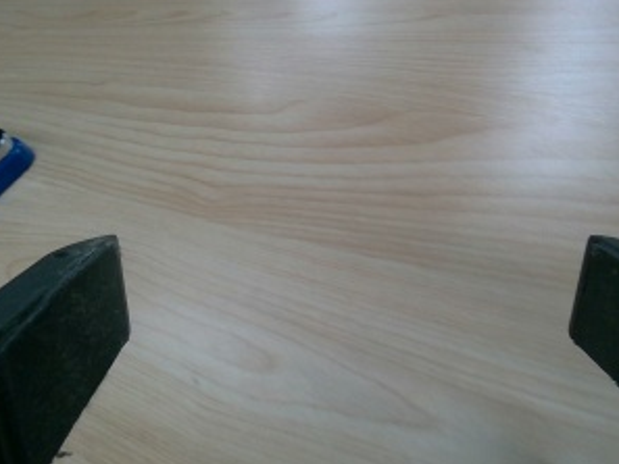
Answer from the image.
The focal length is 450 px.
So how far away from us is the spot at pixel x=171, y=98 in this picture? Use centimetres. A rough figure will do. 25 centimetres
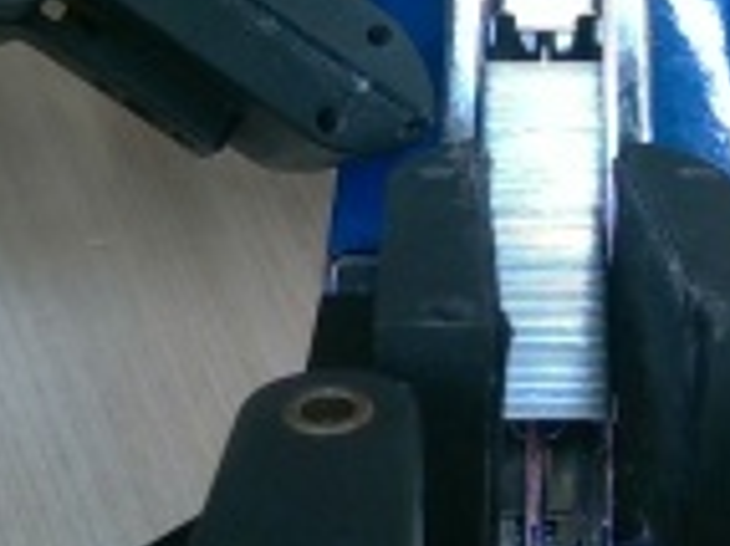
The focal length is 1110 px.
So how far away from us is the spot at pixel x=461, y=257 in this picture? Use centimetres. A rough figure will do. 8 centimetres
